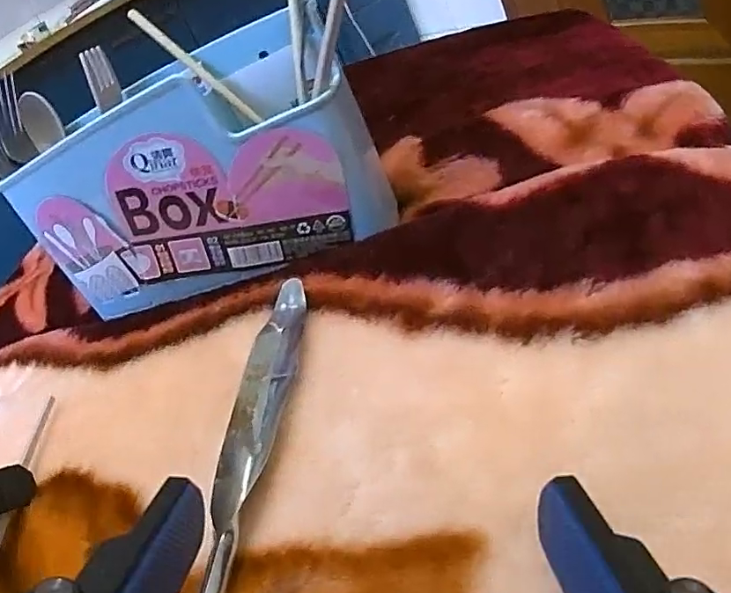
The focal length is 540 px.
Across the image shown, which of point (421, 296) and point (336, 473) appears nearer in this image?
point (336, 473)

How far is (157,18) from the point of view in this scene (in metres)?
0.85

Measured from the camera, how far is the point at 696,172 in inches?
7.52

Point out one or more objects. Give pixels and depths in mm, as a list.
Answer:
- metal knife (244, 428): 176 mm
- light blue utensil box (200, 212): 242 mm

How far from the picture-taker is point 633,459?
12.1 cm

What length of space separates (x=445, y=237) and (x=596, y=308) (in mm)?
74

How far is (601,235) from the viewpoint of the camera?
0.19 m

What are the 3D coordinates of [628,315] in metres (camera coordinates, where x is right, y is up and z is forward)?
(0.082, -0.005, 0.155)

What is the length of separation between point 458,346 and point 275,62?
173 mm

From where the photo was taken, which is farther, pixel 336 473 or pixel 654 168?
pixel 654 168

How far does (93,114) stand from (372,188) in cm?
17.3

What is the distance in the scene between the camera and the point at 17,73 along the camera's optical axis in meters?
0.66

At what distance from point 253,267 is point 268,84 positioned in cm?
9.5

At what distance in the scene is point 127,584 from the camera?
0.244 ft

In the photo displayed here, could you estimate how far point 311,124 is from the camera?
217 millimetres

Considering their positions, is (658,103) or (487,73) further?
(487,73)

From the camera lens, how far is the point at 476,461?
14.0cm

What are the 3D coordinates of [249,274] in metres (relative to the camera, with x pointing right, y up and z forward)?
(-0.057, 0.011, 0.263)
